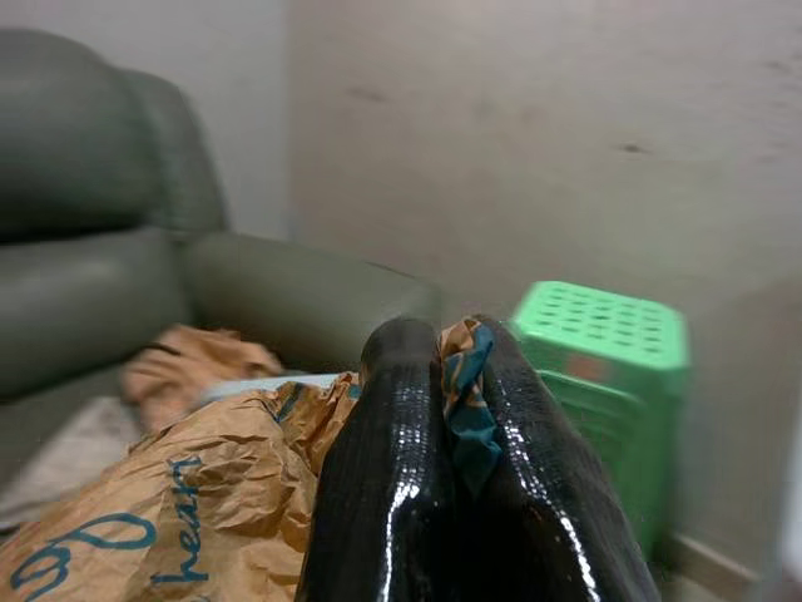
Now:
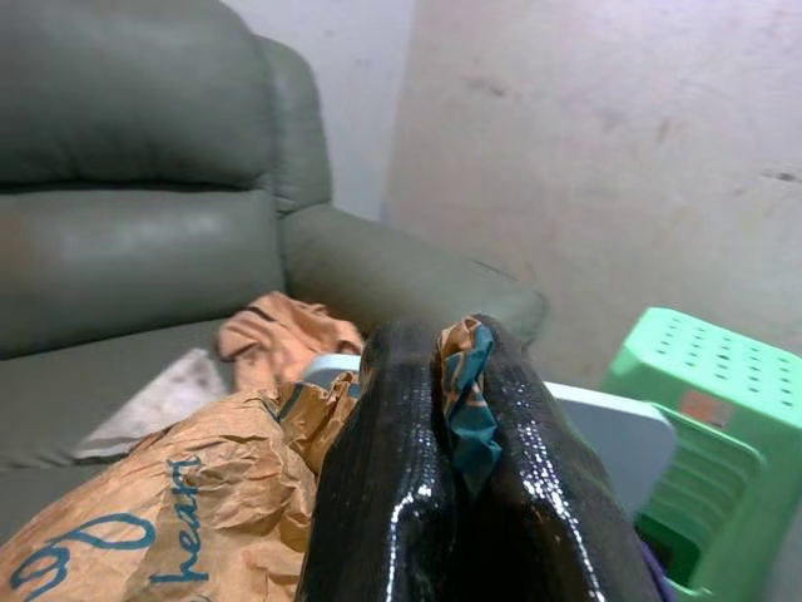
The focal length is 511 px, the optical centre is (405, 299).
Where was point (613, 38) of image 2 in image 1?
[470, 37]
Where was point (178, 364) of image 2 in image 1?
[84, 417]
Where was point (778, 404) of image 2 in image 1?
[648, 352]
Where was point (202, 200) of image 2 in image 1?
[87, 245]
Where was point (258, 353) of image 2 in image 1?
[170, 390]
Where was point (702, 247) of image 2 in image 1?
[577, 220]
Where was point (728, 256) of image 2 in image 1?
[599, 225]
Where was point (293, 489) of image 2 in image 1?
moved
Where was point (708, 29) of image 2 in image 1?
[548, 23]
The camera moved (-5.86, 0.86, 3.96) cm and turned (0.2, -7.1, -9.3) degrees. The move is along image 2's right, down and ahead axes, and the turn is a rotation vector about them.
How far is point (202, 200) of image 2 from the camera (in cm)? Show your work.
Same point in image 1: (87, 245)
Lens distortion: small
With the camera's turn undone = (87, 245) rotated by (-0.2, 7.1, 9.3) degrees = (180, 208)
Parallax in x = 180 − 202 = -22 px
Pixels from centre = 180 − 405 = -225 px
Depth = (focal length × move right − pixels from centre × move ahead) ÷ parallax = (511 × (-5.86) − (-225) × 3.96) ÷ (-22) = (-2994.46 − (-891)) ÷ (-22) = -2103.46 ÷ (-22) = 95.6 cm
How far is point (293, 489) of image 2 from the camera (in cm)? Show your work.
Same point in image 1: it moved, so can't triangulate
Depth by eye ≈ 10.4 cm
